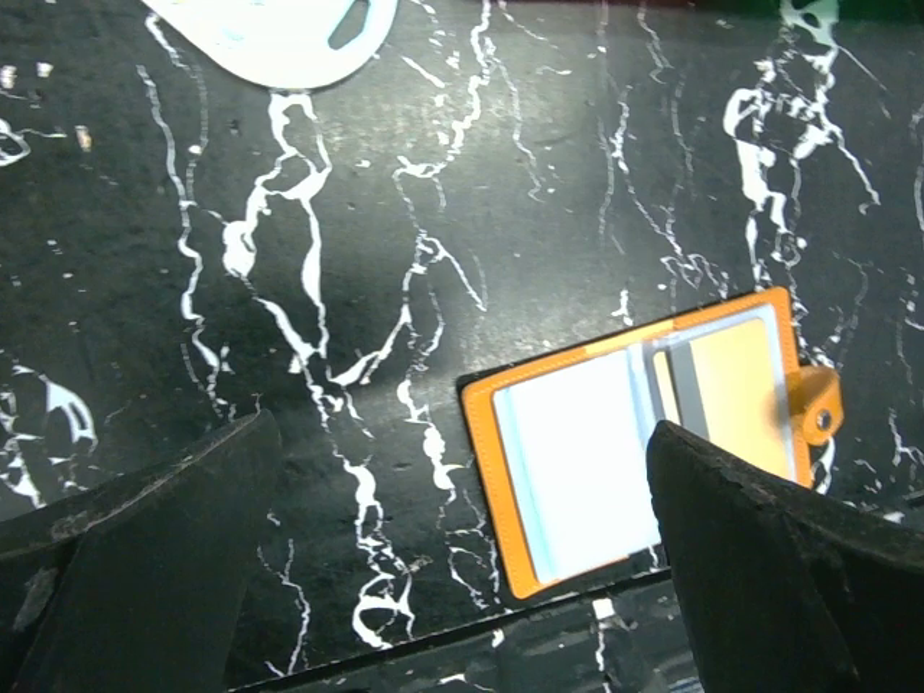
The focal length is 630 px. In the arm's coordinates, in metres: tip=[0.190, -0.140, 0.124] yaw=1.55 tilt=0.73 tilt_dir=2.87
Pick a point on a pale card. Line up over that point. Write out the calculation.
Pale card: at (575, 462)
Going straight down, the gripper lands at: (404, 349)
Offset right in the image ≈ 0.073 m
Offset up in the image ≈ -0.051 m
Image right, in the arm's axes = (cos(yaw), sin(yaw)) = (cos(1.55), sin(1.55)) = (0.021, 1.000)
Image up, in the arm's axes = (-sin(yaw), cos(yaw)) = (-1.000, 0.021)
Move = offset right × image right + offset up × image up = 0.073 × (0.021, 1.000) + (-0.051) × (-1.000, 0.021) = (0.053, 0.072) m
Goal = tip + move = (0.190, -0.140) + (0.053, 0.072) = (0.243, -0.068) m
Distance to move = √(0.053² + 0.072²) = 0.089 m
Lined up already (within 0.02 m)? 0.089 ≥ 0.02, so no
